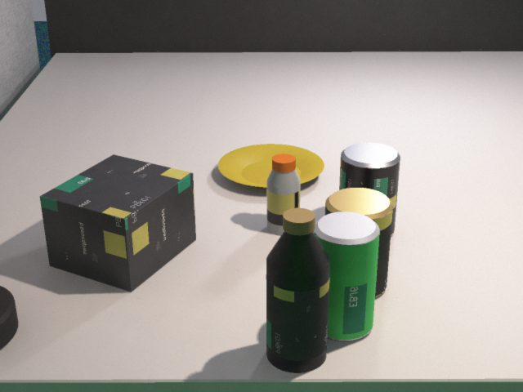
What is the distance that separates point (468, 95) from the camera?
152.0cm

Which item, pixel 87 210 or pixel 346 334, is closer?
pixel 346 334

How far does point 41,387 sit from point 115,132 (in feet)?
2.12

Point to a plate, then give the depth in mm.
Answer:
(258, 163), 1227 mm

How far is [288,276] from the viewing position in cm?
73.8

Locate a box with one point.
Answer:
[119, 220]

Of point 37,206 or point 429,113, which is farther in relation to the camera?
point 429,113

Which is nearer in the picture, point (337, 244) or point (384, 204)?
point (337, 244)

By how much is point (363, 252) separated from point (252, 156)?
48.5cm

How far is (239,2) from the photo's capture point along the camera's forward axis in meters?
1.73

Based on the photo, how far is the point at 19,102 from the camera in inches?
58.80

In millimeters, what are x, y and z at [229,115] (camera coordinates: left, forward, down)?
(58, 1427, -144)

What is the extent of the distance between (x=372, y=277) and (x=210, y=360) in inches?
7.22

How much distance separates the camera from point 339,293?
801 millimetres

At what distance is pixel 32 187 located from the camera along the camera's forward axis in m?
1.17

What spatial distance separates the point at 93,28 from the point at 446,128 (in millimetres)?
831

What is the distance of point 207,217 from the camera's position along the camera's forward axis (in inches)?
42.46

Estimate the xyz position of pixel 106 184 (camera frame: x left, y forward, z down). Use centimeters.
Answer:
(18.5, 95.2, -1.4)

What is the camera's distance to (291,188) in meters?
1.00
